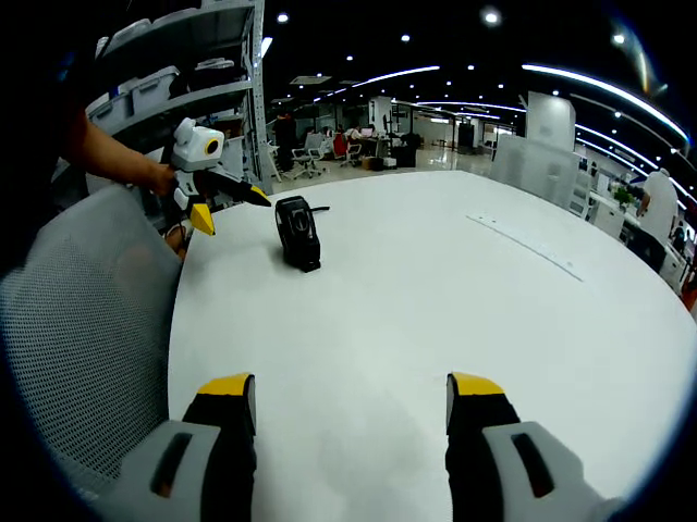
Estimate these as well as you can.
<question>Which object, the surface at [480, 296] or the surface at [504, 248], has more distance to the camera? Answer in a sentence.</question>
<answer>For the surface at [480, 296] versus the surface at [504, 248], the deeper object is the surface at [504, 248].</answer>
<question>I'd like to know the distance between the surface at [428, 448] and the surface at [361, 99]. Answer in a sentence.</question>
<answer>The segment joining the surface at [428, 448] and the surface at [361, 99] has a length of 7064 mm.</answer>
<question>Are the camera and the surface at [266, 272] separated by more than 500 mm?</question>
<answer>nope</answer>
